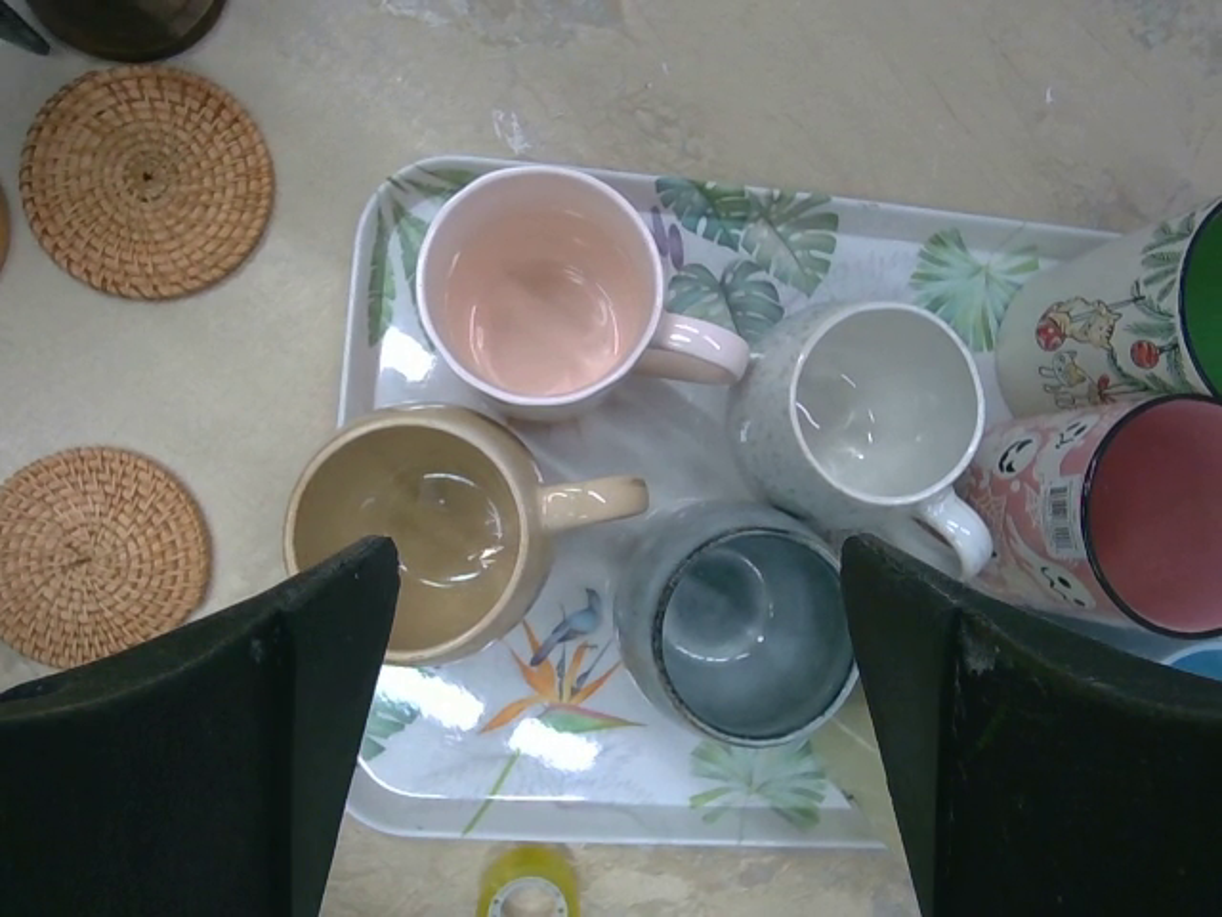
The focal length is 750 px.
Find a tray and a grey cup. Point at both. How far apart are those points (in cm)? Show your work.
Tray: at (382, 230), depth ≈ 34.4 cm
Grey cup: at (879, 411), depth ≈ 36.1 cm
Difference across the image ≈ 24.8 cm
Depth difference = 36.1 - 34.4 = 1.7 cm
Total distance = sqrt(difference across the image^2 + depth difference^2) = sqrt(24.8^2 + 1.7^2) = 24.9 cm
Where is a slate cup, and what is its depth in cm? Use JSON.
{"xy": [741, 621], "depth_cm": 35.1}
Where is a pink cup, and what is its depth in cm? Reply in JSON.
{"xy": [541, 289], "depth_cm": 34.1}
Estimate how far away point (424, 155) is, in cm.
35.6
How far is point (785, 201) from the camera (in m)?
0.361
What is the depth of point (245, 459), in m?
0.342
